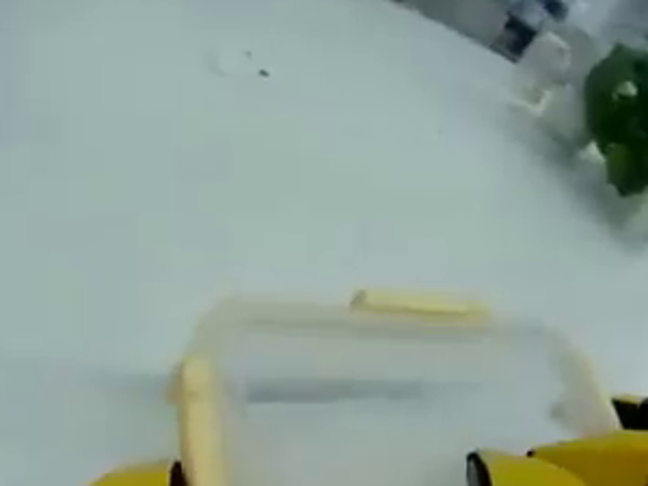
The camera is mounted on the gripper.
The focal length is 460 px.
Relative to the camera, the surface at x=208, y=297 sits at a depth of 220 millimeters.
Between the surface at x=521, y=234 and the surface at x=342, y=240, the one more in the foreground is the surface at x=342, y=240.
Going straight from the surface at x=145, y=232 to the surface at x=521, y=234 covers 342 millimeters.
The camera depth at the surface at x=145, y=232 is 230 millimeters.
The Euclidean distance from the surface at x=433, y=100 to the surface at x=208, y=297 measures 454 millimeters.
